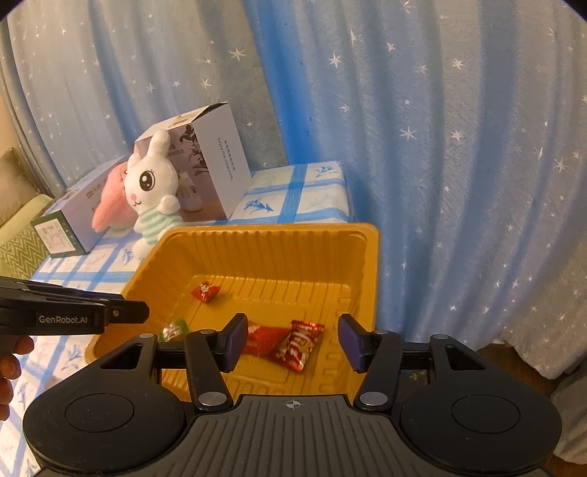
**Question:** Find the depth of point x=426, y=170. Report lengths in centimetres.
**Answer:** Roughly 49.4 cm

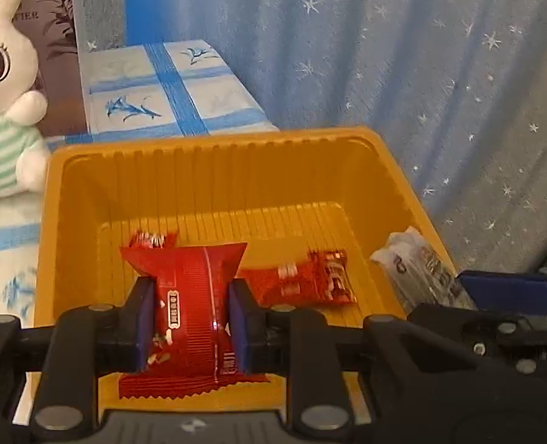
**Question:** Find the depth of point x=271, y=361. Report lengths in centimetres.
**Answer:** Roughly 10.2 cm

